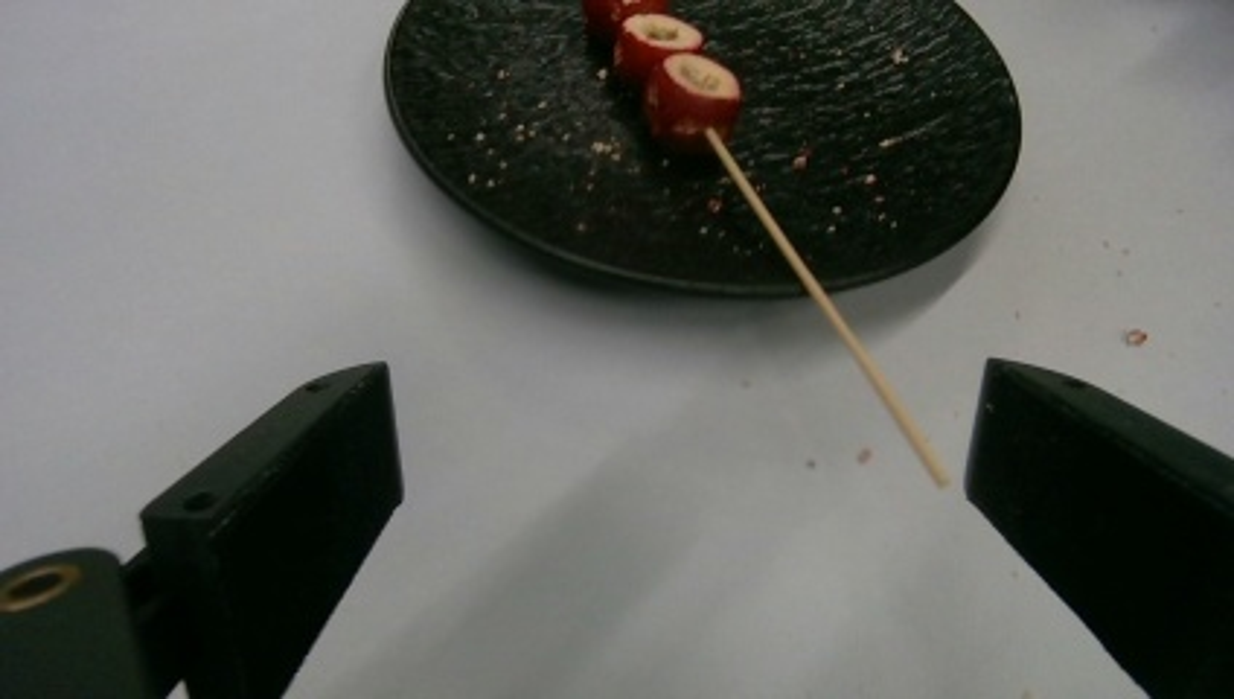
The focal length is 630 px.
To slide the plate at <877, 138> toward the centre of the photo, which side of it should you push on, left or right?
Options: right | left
right
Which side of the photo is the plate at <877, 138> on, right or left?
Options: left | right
right
